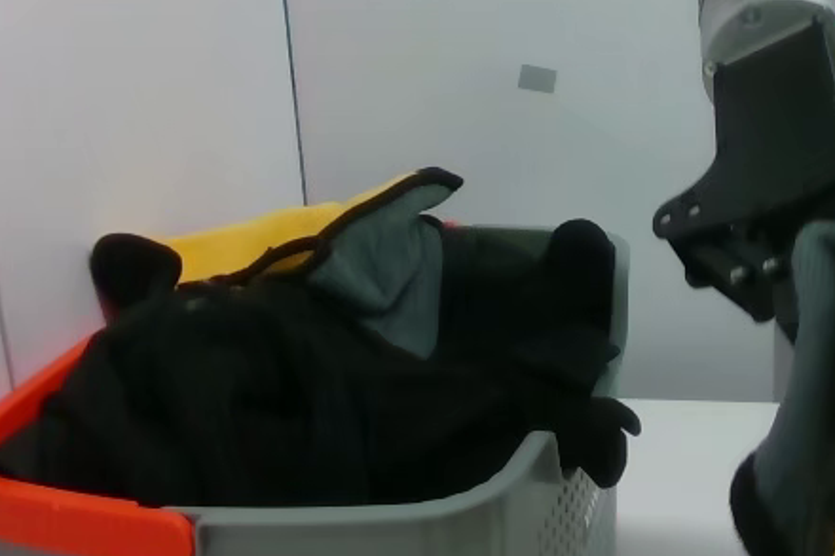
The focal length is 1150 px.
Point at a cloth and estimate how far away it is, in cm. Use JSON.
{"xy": [266, 386], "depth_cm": 51.0}
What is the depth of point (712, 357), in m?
1.00
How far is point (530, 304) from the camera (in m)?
0.68
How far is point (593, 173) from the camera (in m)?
0.96
